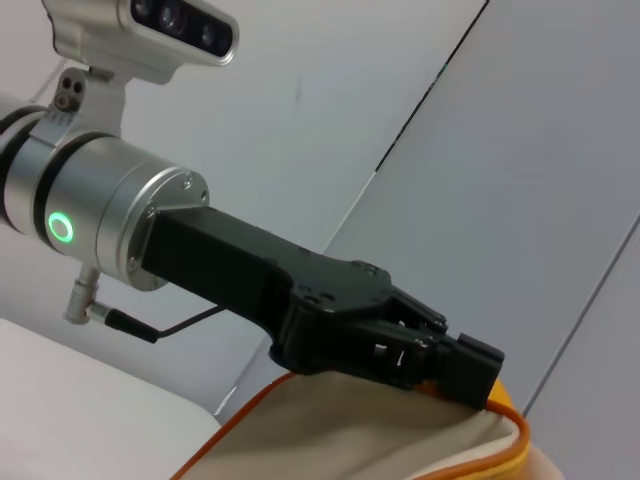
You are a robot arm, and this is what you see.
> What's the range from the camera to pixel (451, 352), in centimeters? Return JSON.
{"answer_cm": 21.8}
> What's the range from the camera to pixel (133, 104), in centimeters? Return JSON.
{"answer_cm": 71.0}
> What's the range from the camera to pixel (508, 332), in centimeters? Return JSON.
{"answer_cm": 61.3}
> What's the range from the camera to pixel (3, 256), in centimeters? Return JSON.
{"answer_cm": 69.4}
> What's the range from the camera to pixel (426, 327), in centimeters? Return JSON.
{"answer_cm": 23.6}
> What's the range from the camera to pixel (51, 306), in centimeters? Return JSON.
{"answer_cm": 73.6}
